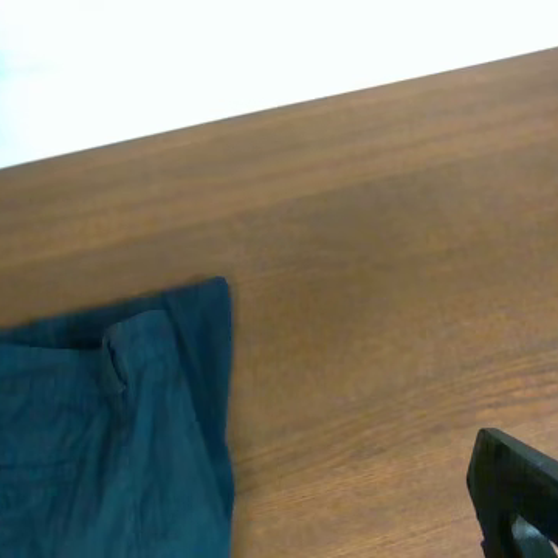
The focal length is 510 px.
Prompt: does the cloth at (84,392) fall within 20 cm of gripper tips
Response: no

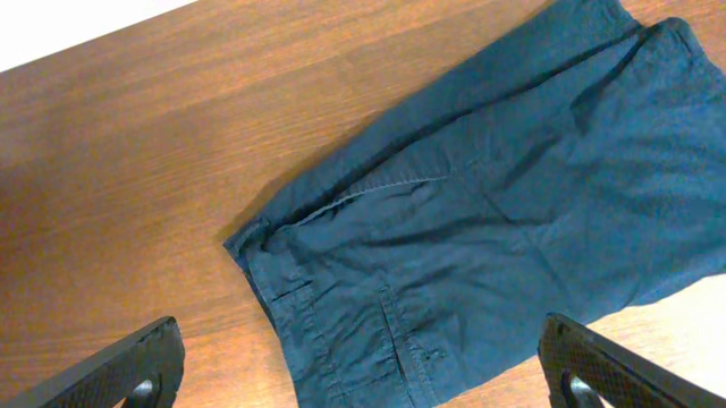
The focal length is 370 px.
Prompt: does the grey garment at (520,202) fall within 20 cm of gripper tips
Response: no

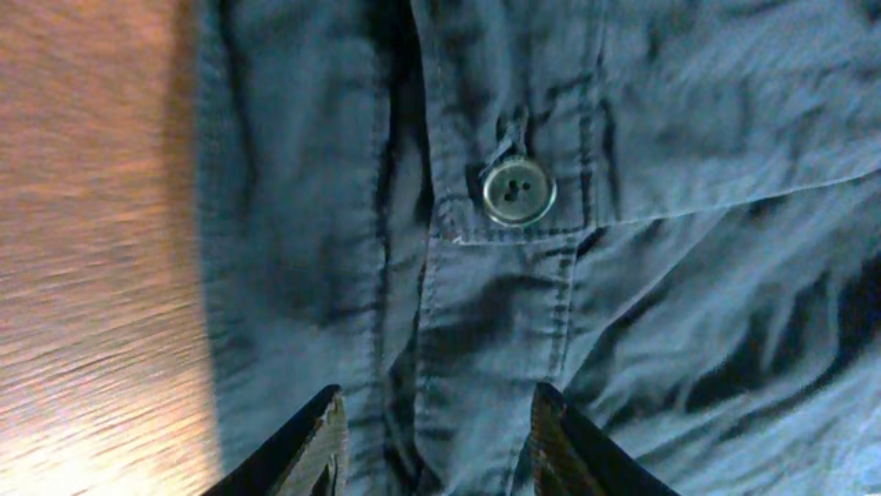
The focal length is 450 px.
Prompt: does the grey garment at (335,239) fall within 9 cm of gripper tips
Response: yes

